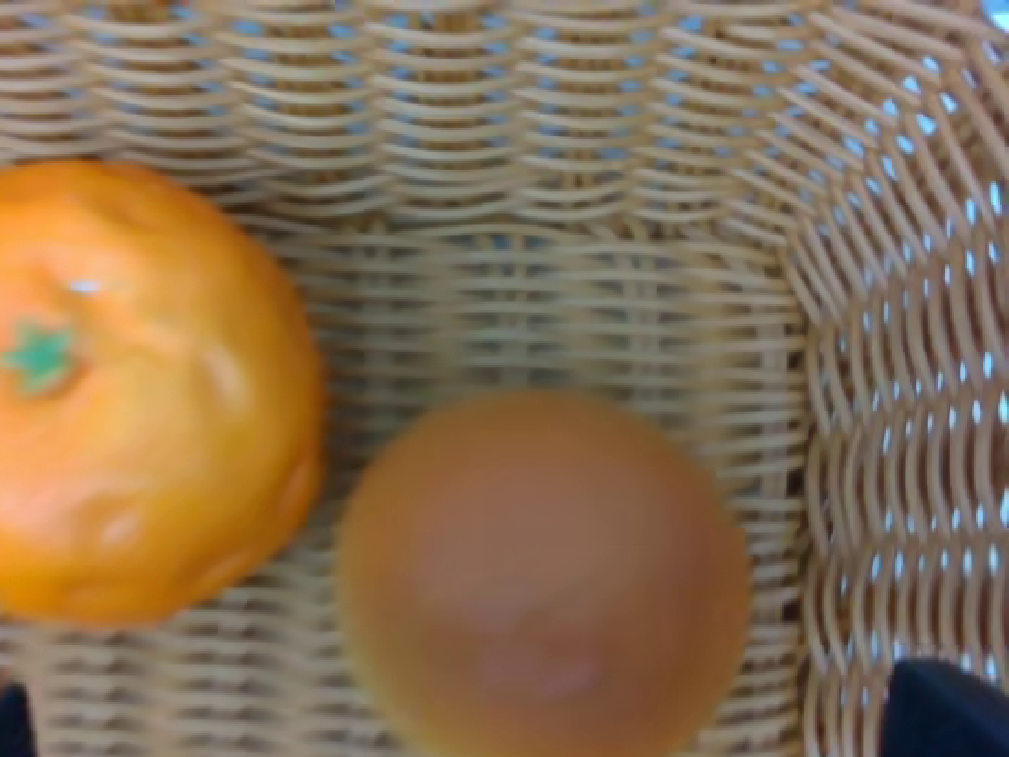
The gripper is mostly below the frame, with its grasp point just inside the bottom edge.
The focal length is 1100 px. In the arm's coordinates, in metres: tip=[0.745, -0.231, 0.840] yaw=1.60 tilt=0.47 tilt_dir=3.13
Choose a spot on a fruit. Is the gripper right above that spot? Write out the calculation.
Fruit: pixel (90, 389)
Where the gripper would land: (443, 672)
Offset right in the image ≈ -0.052 m
Offset up in the image ≈ 0.043 m
Image right, in the arm's axes = (cos(yaw), sin(yaw)) = (cos(1.60), sin(1.60)) = (-0.029, 1.000)
Image up, in the arm's axes = (-sin(yaw), cos(yaw)) = (-1.000, -0.029)
Move = offset right × image right + offset up × image up = -0.052 × (-0.029, 1.000) + 0.043 × (-1.000, -0.029) = (-0.041, -0.053) m
Goal = tip + move = (0.745, -0.231) + (-0.041, -0.053) = (0.704, -0.284) m
Distance to move = √((-0.041)² + (-0.053)²) = 0.067 m
Lined up (within 0.02 m)? 0.067 ≥ 0.02, so no
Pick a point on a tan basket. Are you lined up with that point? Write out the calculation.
Tan basket: pixel (722, 215)
Where the gripper would land: (443, 672)
Offset right in the image ≈ 0.056 m
Offset up in the image ≈ 0.083 m
Image right, in the arm's axes = (cos(yaw), sin(yaw)) = (cos(1.60), sin(1.60)) = (-0.029, 1.000)
Image up, in the arm's axes = (-sin(yaw), cos(yaw)) = (-1.000, -0.029)
Move = offset right × image right + offset up × image up = 0.056 × (-0.029, 1.000) + 0.083 × (-1.000, -0.029) = (-0.085, 0.054) m
Goal = tip + move = (0.745, -0.231) + (-0.085, 0.054) = (0.660, -0.177) m
Distance to move = √((-0.085)² + 0.054²) = 0.101 m
Lined up (within 0.02 m)? 0.101 ≥ 0.02, so no
